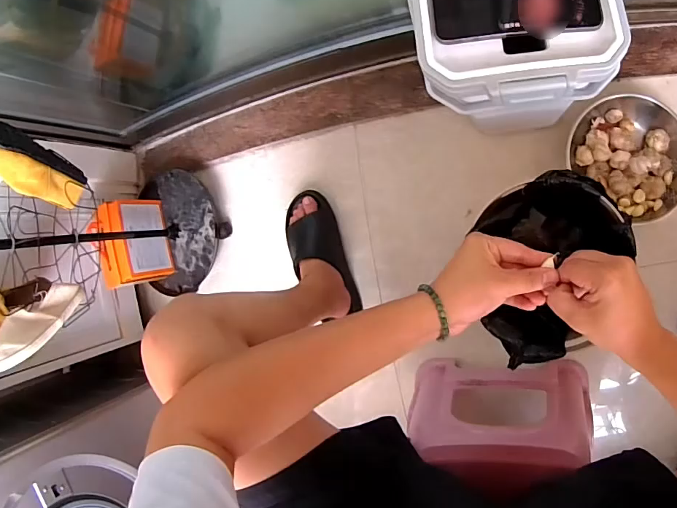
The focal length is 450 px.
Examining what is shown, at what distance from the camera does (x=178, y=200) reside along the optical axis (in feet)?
3.320

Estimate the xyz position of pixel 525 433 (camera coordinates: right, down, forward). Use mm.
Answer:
(255, 265, 571)

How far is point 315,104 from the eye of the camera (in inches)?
35.38

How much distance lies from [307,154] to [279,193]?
107 mm

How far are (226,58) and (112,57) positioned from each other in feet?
0.993

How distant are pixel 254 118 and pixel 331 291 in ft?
1.376

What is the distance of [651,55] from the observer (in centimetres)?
63.6

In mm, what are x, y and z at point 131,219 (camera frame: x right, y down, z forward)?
(-479, -72, 940)

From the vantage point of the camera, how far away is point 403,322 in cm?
37.5

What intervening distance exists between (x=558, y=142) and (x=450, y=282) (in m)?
0.486

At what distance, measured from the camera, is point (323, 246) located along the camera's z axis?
34.72 inches

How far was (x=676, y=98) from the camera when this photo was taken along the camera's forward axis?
622mm

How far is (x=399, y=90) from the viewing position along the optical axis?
0.831 meters

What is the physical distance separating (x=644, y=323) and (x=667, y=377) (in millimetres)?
55

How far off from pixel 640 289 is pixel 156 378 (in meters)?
0.458

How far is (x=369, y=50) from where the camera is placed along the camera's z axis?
2.665 feet

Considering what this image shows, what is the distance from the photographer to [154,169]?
107.0 cm

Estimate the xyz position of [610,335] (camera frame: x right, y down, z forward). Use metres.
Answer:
(0.230, 0.074, 0.330)
